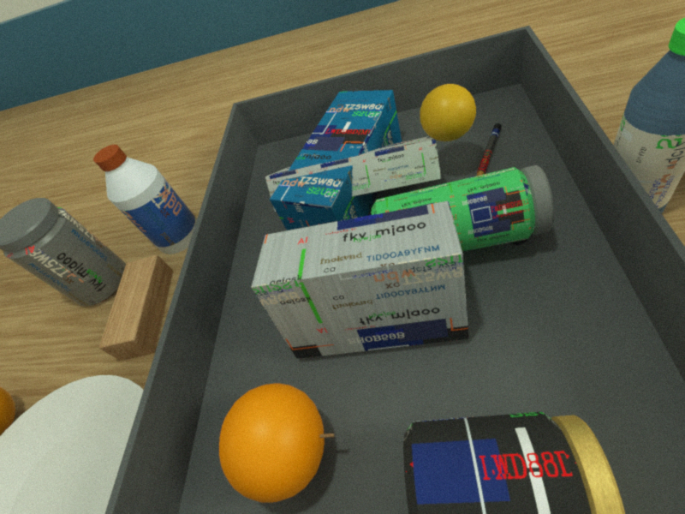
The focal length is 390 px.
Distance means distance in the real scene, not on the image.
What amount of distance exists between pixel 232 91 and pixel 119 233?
1.183ft

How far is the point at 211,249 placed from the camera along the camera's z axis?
0.430 m

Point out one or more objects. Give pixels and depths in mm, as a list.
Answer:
- pencil (489, 149): 462 mm
- bottle (146, 200): 449 mm
- jar (488, 206): 334 mm
- box (366, 283): 287 mm

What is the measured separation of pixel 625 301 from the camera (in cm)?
32.4

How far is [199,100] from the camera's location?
30.49 inches

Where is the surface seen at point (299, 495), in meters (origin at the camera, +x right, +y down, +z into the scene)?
(-0.033, 0.182, 0.300)

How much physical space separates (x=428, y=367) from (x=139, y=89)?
90.8 centimetres

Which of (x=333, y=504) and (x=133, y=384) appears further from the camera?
(x=133, y=384)

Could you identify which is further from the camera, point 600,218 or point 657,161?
point 600,218

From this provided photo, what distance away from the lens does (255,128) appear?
0.590 meters

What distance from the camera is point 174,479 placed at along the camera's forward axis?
1.039ft

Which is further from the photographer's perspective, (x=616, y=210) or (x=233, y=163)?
(x=233, y=163)

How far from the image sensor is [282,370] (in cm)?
36.8

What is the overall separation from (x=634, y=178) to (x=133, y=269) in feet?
1.660

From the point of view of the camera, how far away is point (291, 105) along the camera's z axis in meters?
0.561

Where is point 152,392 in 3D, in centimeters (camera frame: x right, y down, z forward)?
(-14.9, 10.7, 30.9)

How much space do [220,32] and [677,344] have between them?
3.174 ft

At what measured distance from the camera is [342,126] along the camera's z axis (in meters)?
0.451
